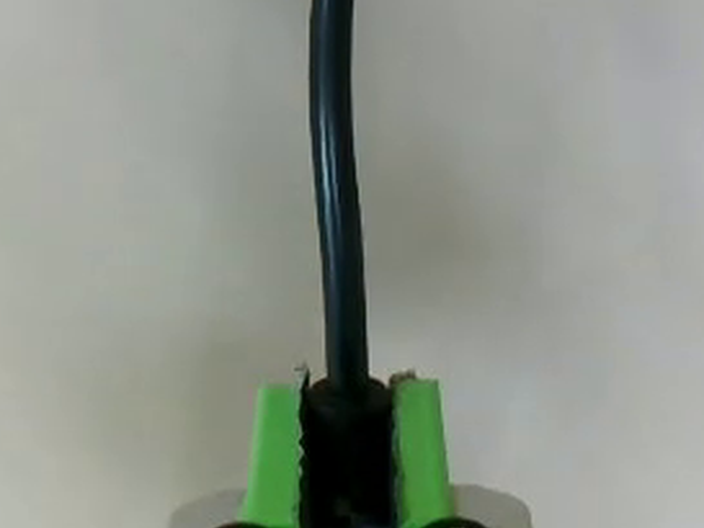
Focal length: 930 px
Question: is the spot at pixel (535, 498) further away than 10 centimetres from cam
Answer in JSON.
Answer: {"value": true}

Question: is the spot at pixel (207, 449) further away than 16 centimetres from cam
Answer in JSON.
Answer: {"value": true}

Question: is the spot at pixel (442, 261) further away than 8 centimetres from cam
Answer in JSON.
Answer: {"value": true}

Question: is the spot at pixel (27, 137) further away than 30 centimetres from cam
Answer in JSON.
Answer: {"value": false}

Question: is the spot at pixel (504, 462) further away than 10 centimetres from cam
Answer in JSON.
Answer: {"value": true}

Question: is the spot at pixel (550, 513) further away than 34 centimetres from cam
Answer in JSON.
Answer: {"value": false}

